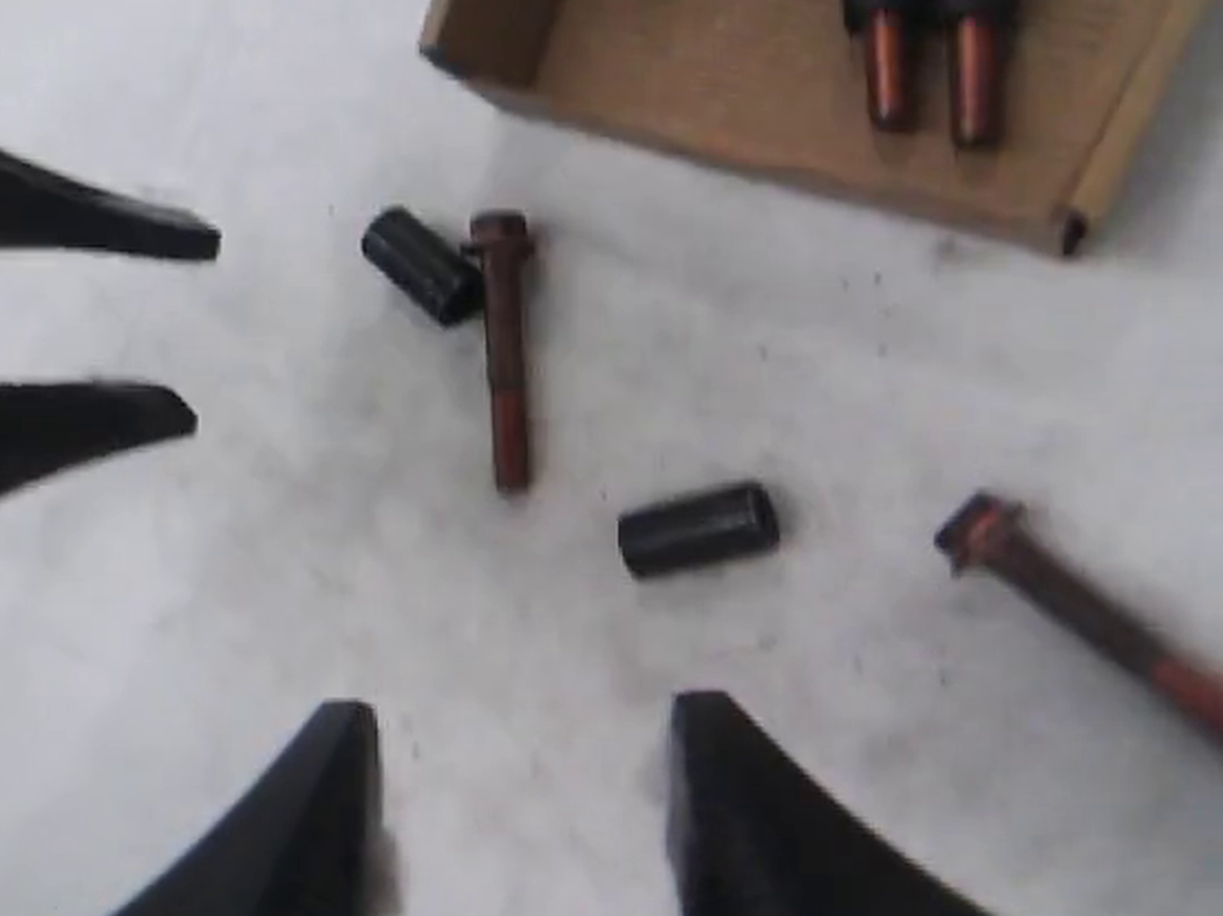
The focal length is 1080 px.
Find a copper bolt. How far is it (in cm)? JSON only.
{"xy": [500, 243], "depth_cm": 27.7}
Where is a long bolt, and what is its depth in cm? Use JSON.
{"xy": [985, 537], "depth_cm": 22.0}
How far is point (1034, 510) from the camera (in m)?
0.231
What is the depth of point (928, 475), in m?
0.241
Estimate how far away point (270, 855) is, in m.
0.084
